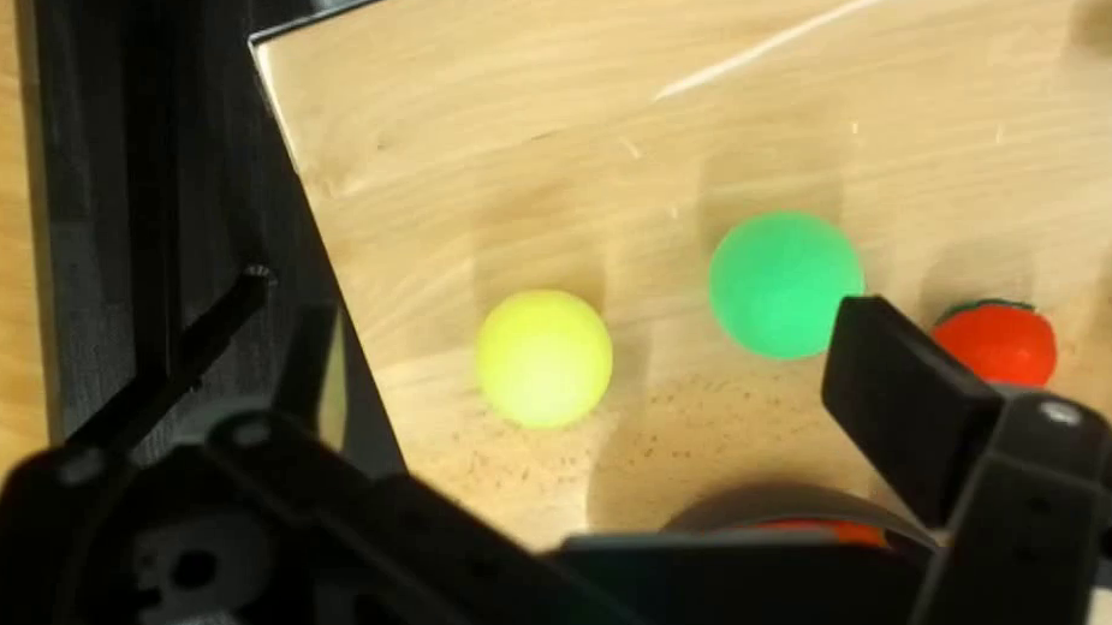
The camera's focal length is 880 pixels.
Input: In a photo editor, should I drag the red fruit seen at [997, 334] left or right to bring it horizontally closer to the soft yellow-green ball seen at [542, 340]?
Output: Left.
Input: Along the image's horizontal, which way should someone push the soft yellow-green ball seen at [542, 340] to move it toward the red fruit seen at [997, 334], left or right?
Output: Right.
